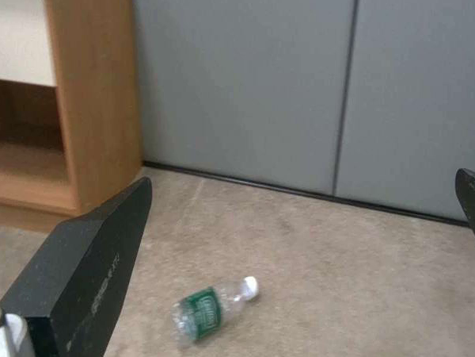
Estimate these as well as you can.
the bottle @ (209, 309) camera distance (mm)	676
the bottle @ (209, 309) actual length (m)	0.168
